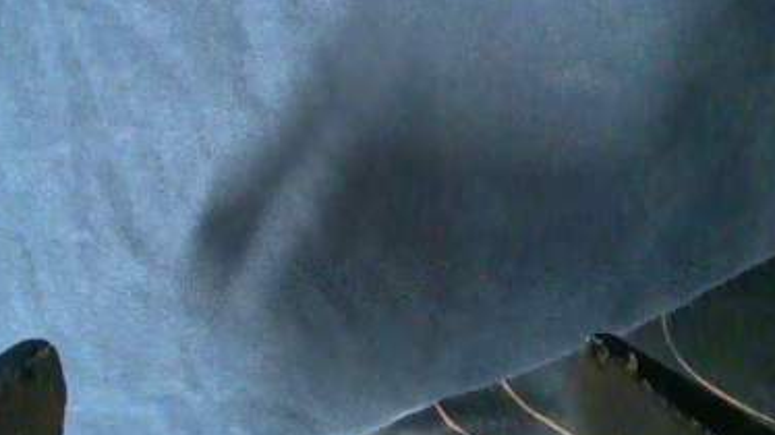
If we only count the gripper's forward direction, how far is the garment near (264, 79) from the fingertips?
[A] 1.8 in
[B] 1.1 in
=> [A] 1.8 in
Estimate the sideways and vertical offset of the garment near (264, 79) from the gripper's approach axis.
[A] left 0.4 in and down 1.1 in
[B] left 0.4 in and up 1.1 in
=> [B] left 0.4 in and up 1.1 in
